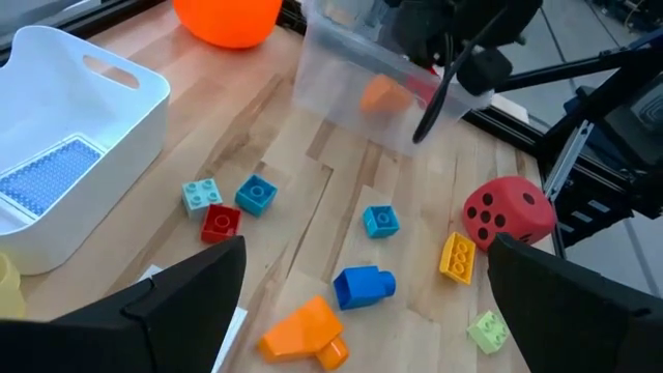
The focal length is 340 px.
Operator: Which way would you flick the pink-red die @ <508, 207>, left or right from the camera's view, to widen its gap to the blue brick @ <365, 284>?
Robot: right
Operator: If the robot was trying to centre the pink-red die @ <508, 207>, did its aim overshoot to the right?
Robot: no
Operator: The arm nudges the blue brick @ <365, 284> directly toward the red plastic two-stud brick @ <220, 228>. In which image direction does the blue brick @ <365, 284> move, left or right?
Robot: left
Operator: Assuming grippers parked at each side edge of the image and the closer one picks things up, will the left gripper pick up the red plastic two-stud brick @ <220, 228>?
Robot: yes
